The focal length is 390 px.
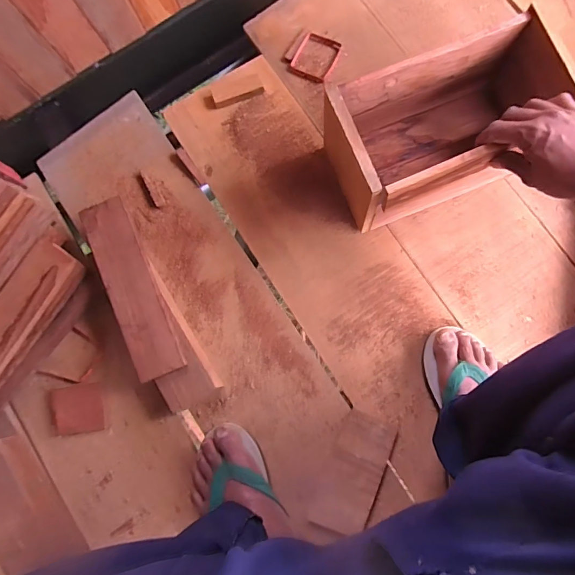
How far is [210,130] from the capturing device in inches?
25.21

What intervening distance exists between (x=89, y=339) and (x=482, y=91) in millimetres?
690

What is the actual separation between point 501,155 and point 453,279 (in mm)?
183

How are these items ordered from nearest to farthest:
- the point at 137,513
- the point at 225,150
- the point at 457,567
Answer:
the point at 457,567
the point at 137,513
the point at 225,150

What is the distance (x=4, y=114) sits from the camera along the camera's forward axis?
676mm

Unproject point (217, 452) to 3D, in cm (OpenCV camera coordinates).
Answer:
(-9.1, 22.2, 51.6)

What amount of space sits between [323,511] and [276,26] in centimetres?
75.0

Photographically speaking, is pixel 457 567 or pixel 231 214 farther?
pixel 231 214

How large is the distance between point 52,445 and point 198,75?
794mm

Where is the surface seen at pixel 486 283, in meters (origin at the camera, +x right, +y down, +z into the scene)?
(0.297, -0.005, 0.549)

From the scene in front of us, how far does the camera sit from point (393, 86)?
50.2 centimetres

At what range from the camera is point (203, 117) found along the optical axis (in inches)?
25.44

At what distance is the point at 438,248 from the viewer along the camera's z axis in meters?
0.566

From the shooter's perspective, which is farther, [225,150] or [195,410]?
[225,150]

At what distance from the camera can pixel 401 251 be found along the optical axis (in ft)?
1.875

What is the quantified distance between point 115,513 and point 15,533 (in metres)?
0.108

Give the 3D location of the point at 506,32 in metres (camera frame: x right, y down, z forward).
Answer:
(0.275, -0.316, 0.476)

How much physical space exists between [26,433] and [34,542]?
141 mm

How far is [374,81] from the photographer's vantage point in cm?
48.9

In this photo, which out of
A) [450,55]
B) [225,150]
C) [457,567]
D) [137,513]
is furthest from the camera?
[225,150]

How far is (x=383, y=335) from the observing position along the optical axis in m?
0.552

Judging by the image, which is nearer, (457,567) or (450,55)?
(457,567)

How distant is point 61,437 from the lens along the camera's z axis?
557 mm
